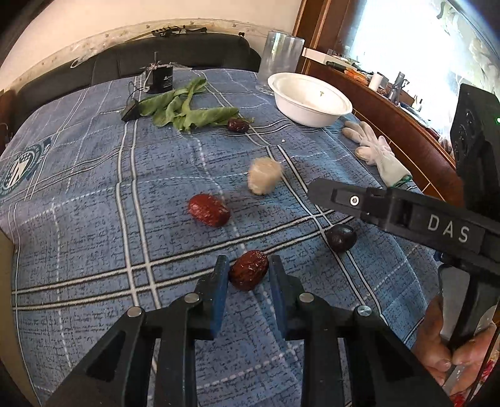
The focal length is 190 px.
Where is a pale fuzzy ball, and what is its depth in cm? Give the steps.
Position in the image: (265, 175)
Opposite edges: (265, 157), (265, 194)
Apparent size = 194 - 157 = 37 px
Physical size ≈ 3.2 cm
Distance from the camera = focal length · physical size / apparent size = 190 · 3.2 / 37 = 16.4 cm
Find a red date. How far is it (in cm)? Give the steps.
Position in the image: (249, 274)
Opposite edges: (236, 259), (261, 280)
Apparent size = √((261 - 236)² + (280 - 259)²) = 33 px
Physical size ≈ 2.1 cm
Distance from the camera = focal length · physical size / apparent size = 190 · 2.1 / 33 = 12.1 cm
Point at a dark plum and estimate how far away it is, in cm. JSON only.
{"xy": [341, 237], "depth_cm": 14.1}
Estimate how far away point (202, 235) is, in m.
0.138
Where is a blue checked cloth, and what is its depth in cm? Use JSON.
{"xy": [94, 175], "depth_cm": 14.6}
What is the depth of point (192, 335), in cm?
6.1
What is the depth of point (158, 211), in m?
0.138
